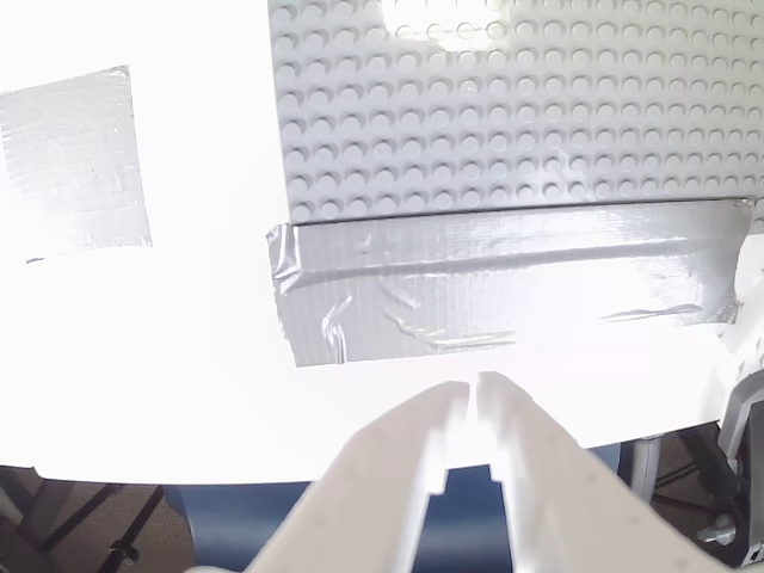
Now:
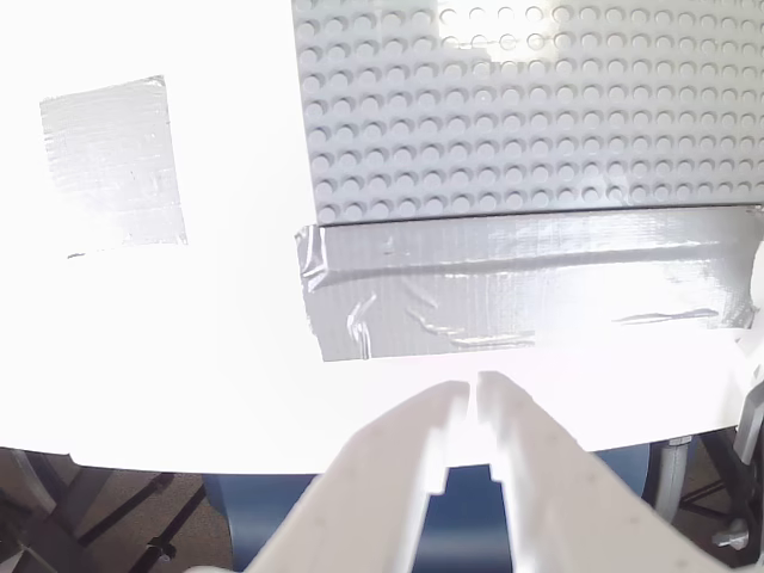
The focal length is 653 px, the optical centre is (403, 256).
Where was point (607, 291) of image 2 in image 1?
[591, 288]
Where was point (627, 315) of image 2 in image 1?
[611, 312]
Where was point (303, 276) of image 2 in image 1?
[275, 278]
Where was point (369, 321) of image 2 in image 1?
[345, 324]
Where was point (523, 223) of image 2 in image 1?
[507, 220]
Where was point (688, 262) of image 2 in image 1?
[673, 257]
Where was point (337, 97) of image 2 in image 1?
[314, 87]
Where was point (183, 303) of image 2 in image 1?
[148, 309]
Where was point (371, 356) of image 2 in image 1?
[347, 360]
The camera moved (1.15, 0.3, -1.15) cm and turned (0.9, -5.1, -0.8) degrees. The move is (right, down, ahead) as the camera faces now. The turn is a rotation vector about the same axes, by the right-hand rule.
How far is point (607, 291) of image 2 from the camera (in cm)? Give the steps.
Same point in image 1: (591, 288)
Lens distortion: too large to triangulate
Depth ≈ 22.4 cm
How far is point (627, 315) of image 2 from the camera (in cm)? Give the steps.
Same point in image 1: (611, 312)
Lens distortion: too large to triangulate
Depth ≈ 22.8 cm
